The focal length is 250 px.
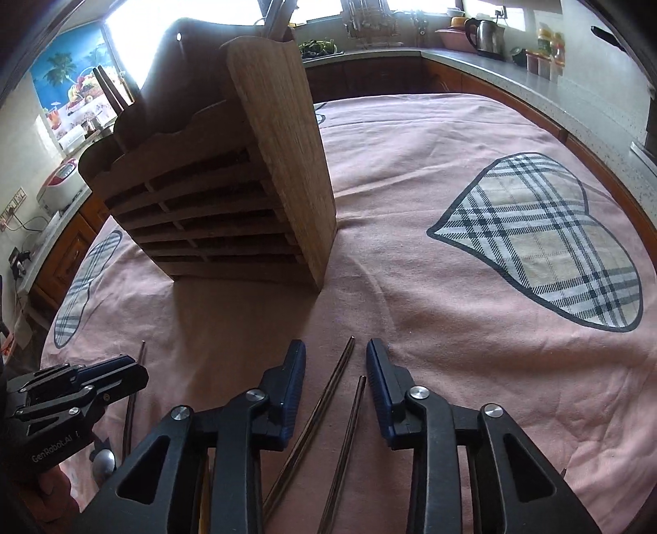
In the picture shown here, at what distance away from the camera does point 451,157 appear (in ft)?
0.687

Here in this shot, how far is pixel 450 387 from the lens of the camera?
0.104 meters

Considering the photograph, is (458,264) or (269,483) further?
(458,264)

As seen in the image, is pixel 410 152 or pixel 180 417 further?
pixel 410 152

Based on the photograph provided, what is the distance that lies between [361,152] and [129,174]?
0.216 m

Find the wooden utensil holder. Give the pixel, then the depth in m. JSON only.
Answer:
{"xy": [230, 197], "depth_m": 0.101}

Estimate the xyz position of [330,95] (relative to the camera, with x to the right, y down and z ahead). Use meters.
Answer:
(-0.015, -0.866, 0.947)

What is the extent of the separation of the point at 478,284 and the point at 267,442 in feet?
0.433

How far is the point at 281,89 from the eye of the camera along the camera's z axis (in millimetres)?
79

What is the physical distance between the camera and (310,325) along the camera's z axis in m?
0.140

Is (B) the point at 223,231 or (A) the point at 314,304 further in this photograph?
(A) the point at 314,304

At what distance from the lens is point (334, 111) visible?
339 mm

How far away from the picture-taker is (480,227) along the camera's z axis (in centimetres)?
15.4

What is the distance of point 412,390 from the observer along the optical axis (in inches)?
3.17

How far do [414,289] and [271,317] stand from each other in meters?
0.085

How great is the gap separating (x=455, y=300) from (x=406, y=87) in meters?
1.192

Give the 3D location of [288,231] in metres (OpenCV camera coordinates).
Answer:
(-0.021, -0.023, 0.113)

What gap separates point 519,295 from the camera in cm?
11.8
